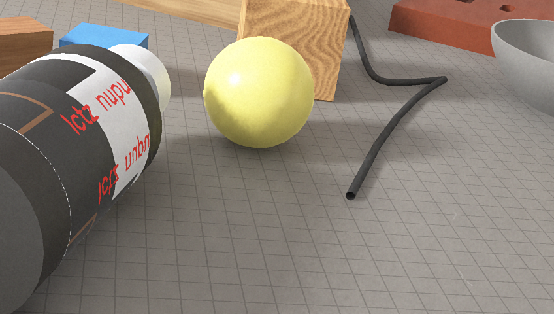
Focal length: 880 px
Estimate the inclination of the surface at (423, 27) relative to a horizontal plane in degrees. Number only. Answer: 90
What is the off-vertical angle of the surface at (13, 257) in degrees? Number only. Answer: 0
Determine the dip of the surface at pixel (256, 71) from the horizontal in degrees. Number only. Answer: 50
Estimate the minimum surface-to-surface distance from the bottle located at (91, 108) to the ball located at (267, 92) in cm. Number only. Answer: 1.8
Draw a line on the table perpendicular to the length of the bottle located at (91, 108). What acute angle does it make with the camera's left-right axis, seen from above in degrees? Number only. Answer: 8
